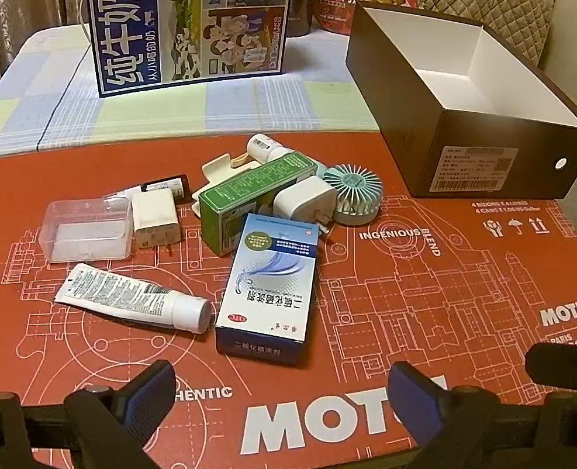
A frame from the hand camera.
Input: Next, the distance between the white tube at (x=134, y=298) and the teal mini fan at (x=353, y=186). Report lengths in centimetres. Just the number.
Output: 23.1
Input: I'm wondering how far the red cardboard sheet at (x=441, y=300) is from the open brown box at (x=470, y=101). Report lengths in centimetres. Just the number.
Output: 43.5
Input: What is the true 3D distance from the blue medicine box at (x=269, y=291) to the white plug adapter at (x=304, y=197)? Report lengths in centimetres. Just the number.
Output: 10.1
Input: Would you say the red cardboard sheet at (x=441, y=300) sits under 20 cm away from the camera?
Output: no
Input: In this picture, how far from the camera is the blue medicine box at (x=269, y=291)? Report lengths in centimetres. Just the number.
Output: 32.1
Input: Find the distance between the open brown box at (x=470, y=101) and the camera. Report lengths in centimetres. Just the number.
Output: 66.4
